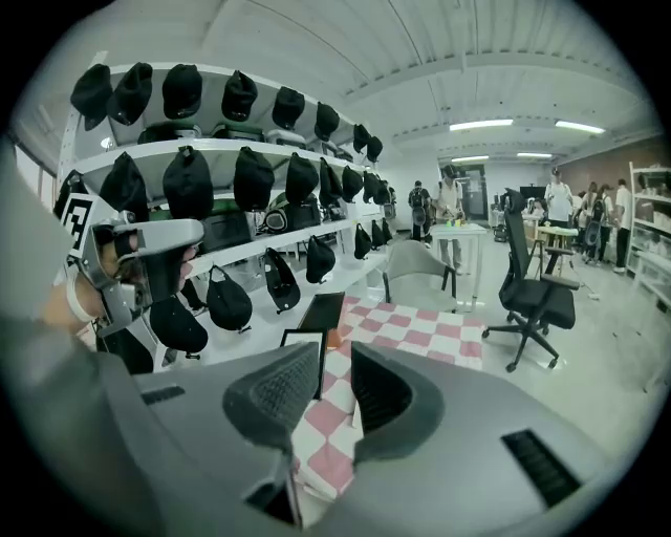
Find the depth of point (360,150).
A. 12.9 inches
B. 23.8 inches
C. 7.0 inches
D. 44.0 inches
D
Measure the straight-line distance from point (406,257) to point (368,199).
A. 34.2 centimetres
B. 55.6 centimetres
B
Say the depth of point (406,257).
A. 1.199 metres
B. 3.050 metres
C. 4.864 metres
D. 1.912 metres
A
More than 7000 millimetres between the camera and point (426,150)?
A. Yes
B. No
B
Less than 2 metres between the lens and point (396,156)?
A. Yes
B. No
B
